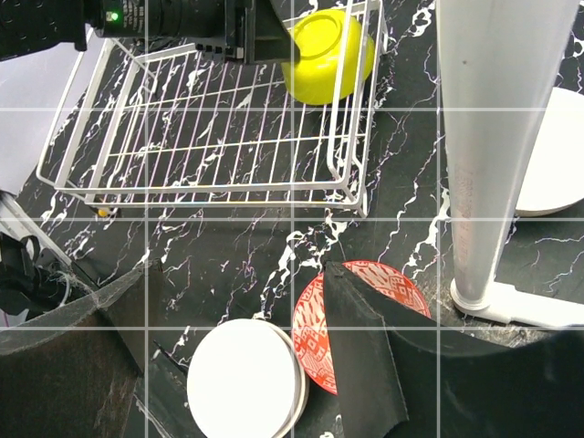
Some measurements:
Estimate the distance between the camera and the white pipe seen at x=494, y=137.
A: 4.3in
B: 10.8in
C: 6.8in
A
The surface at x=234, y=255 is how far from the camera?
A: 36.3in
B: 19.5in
B
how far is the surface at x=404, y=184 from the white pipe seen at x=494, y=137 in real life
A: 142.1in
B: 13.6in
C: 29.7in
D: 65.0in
B
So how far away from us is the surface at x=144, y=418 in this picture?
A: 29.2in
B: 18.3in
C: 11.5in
B
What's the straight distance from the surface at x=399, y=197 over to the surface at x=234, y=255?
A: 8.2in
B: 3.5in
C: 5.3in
A
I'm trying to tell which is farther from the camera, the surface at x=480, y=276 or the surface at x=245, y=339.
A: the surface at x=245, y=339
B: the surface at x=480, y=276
A
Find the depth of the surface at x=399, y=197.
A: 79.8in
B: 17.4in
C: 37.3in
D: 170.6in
B
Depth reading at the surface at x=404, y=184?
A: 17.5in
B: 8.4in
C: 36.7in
A
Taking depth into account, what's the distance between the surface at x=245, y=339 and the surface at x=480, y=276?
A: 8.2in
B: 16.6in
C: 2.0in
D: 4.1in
A
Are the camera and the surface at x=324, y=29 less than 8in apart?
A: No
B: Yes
A
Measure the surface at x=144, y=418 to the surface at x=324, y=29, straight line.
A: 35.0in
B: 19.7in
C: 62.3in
B
